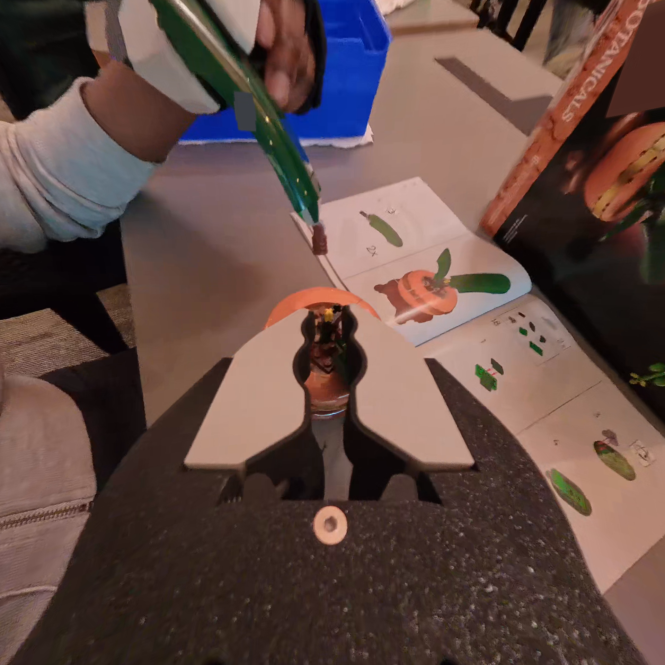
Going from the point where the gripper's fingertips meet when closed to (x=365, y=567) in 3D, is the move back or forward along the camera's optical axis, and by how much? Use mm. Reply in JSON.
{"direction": "back", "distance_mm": 99}

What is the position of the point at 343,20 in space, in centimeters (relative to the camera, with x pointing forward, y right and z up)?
(41.5, 1.7, 46.5)

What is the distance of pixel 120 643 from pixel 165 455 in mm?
32

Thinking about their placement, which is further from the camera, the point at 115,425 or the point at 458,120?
the point at 458,120

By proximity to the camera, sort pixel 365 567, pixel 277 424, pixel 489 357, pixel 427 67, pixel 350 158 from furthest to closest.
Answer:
pixel 427 67 → pixel 350 158 → pixel 489 357 → pixel 277 424 → pixel 365 567

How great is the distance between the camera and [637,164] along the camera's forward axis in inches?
7.55

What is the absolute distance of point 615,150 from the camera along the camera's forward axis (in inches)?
7.84

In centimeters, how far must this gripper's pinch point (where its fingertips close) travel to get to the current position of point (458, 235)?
24.3

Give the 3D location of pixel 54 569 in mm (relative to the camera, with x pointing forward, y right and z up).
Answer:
(199, -198, -169)

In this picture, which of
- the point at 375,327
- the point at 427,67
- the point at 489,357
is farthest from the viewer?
the point at 427,67

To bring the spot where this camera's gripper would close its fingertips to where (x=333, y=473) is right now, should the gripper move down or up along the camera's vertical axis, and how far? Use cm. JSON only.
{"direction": "down", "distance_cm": 11.2}

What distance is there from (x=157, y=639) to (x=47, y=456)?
0.902ft

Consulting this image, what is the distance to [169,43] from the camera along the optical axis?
9.1cm

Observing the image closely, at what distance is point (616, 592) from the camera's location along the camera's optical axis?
0.586 ft

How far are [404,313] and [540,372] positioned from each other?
129mm

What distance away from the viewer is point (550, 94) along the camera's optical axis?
0.486 metres

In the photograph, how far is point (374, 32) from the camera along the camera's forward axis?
0.332 meters

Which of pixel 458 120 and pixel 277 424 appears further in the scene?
pixel 458 120

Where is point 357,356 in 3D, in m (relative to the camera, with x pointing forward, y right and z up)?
(0.097, 0.009, -0.008)

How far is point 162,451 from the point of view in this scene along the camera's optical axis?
0.065m

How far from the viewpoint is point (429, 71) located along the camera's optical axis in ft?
1.637

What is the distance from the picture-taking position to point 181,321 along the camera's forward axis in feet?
0.808

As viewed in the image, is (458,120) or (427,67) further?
(427,67)

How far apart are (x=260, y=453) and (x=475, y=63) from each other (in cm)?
75.9

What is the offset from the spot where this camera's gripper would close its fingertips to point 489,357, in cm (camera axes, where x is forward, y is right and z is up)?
(10.2, 14.0, -3.2)

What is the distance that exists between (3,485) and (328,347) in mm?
243

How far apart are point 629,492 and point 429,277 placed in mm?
223
